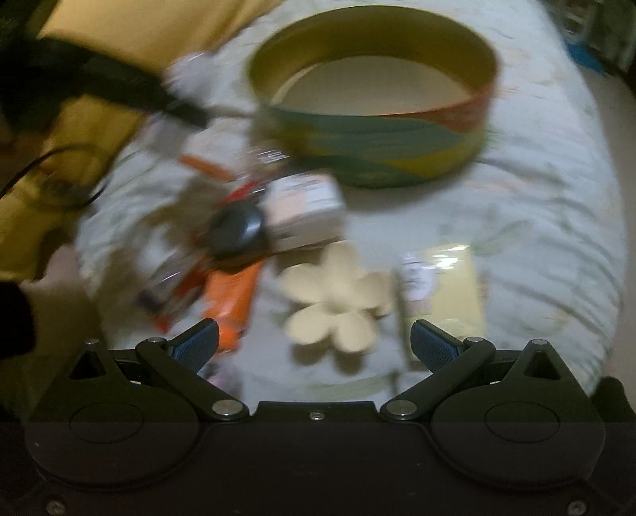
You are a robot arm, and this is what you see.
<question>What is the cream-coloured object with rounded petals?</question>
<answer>It looks like a flower-shaped hair claw clip.</answer>
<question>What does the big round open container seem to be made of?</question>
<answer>It seems to be made of metal, like a tin, with a painted or printed outside.</answer>
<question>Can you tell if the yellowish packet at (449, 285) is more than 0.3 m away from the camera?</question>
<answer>no</answer>
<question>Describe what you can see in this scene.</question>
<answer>Several small items are spread over a pale, patterned cloth, with a large round open container behind them. Among them are a white box, an orange tube-like item, a pale yellow packet and a cream item with petals. A dark gripper reaches in from the bottom, and yellow fabric is at the upper left.</answer>
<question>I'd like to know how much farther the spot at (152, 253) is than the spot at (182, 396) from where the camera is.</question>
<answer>0.230 m</answer>
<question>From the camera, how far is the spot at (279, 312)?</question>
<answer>0.246 m</answer>
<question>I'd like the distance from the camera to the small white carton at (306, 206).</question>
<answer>0.223 m</answer>
